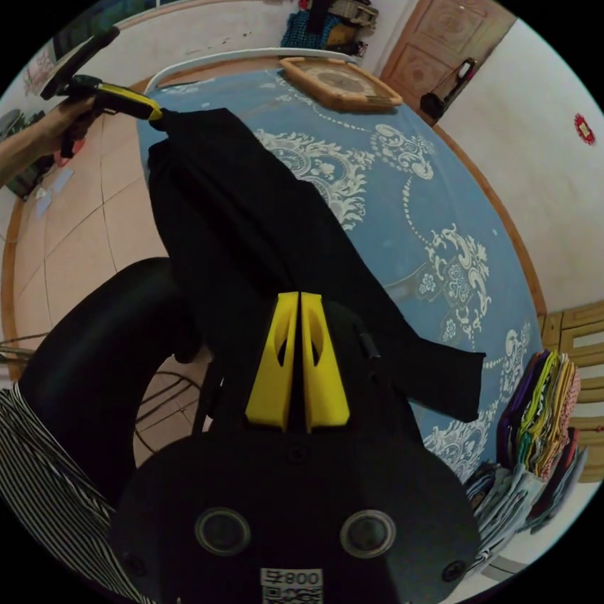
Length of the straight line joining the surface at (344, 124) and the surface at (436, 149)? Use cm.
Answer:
39.6 centimetres
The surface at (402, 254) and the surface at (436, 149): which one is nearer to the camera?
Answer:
the surface at (402, 254)
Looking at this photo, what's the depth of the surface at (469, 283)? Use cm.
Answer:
44.7 centimetres
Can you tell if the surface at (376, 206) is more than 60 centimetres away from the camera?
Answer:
no
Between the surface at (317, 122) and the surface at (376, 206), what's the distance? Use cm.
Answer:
31.5 centimetres
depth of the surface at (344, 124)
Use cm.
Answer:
45.9 centimetres
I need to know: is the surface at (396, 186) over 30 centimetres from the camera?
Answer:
yes
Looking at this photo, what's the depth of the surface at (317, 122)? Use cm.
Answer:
44.0 centimetres
